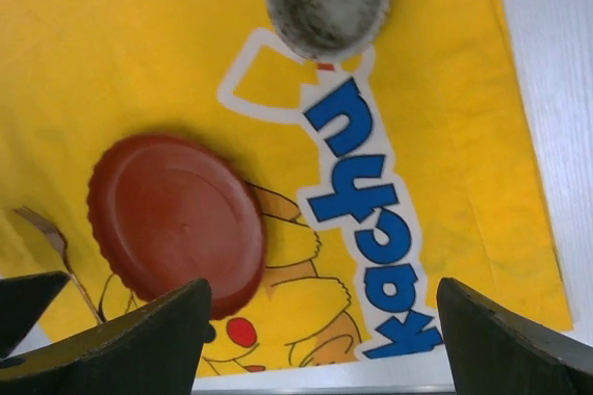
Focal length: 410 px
- Which way would a fan aimed from the speckled cup at pixel <327, 17> at the fork at pixel <49, 230> push the air, left or right as seen by the camera? Format: JSON
- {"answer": "left"}
- If you number the objects in this photo along a horizontal line so that the fork at pixel <49, 230> gets a smaller number than the speckled cup at pixel <327, 17>, do you start counting from the right or left? Format: JSON
- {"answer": "left"}
- If they were exactly equal in size, which would fill more of the frame: the speckled cup at pixel <327, 17> or the fork at pixel <49, 230>? Format: JSON
- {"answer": "the speckled cup"}
- Is the claim 'the speckled cup at pixel <327, 17> is nearer the camera than the fork at pixel <49, 230>' true? Format: JSON
- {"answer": "yes"}
- If a waterline drawn on the image rose steadily from its bottom edge, which of the speckled cup at pixel <327, 17> or the fork at pixel <49, 230> would it reach last? Format: JSON
- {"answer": "the speckled cup"}
